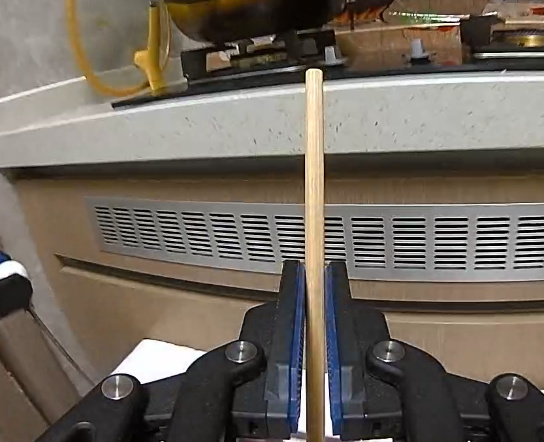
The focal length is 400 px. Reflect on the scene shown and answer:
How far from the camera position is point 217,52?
1.973 ft

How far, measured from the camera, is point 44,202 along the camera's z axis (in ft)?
1.826

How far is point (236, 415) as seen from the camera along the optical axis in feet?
0.226

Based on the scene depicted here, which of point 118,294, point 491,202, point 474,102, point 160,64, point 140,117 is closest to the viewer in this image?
point 474,102

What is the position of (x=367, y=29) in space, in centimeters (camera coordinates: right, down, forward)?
(20.1, -41.0, 77.6)

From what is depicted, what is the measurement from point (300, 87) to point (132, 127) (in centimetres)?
18.4

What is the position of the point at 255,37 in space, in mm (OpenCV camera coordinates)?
(-28, -267, 546)

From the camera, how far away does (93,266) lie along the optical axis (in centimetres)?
59.1

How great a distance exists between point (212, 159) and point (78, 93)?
0.454 meters

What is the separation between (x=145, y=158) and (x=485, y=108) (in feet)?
1.046

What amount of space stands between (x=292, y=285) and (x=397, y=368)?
1.61 inches

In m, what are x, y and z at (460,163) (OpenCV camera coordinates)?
(0.153, -0.044, 0.300)

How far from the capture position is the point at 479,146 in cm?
26.4

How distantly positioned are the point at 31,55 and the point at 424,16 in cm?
78.2

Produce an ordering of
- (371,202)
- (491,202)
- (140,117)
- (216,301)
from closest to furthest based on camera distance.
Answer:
(491,202), (371,202), (140,117), (216,301)

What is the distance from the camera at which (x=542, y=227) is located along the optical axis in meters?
0.291

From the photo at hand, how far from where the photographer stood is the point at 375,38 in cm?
77.8

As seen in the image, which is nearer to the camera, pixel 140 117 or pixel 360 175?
pixel 360 175

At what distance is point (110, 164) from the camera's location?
45.9 centimetres

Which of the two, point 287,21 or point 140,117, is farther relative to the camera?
point 287,21

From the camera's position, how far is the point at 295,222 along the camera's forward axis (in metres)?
0.385

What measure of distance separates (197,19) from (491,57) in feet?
1.354

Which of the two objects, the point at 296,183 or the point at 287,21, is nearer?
the point at 296,183
